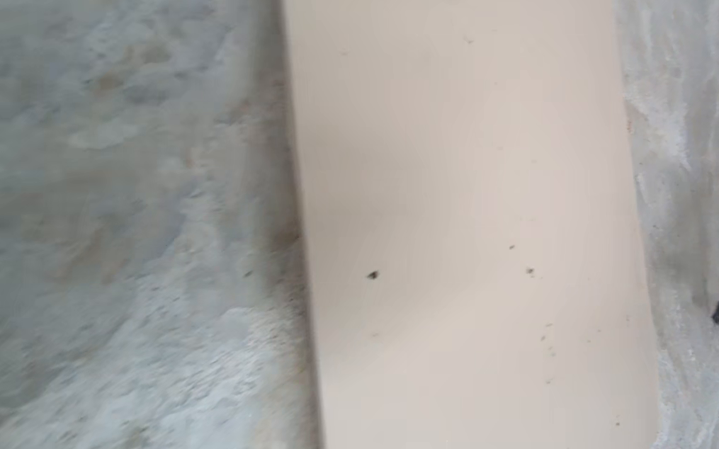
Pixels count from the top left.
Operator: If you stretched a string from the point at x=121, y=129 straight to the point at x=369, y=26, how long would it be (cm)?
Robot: 10.2 centimeters.
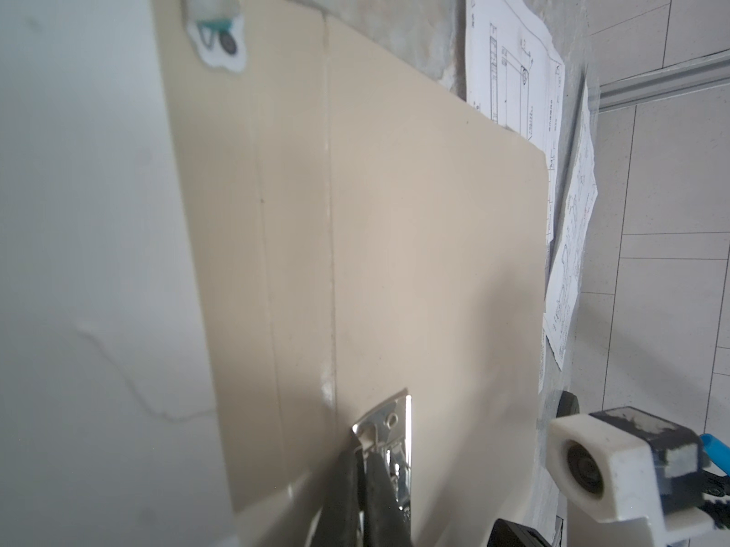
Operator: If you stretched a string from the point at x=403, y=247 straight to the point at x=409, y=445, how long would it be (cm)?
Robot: 7.3 centimeters.
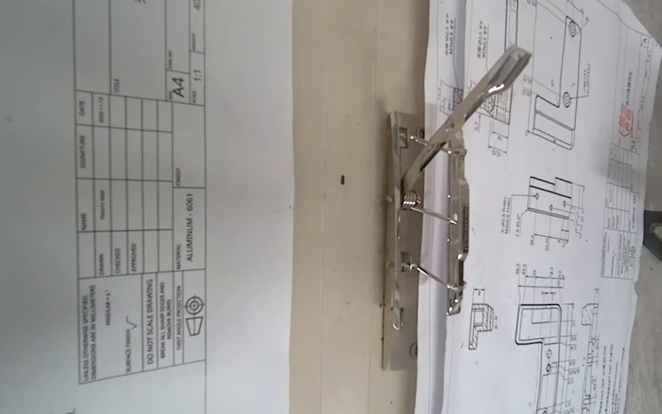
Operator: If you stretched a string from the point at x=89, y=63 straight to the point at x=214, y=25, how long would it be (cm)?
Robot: 3.8 centimeters.
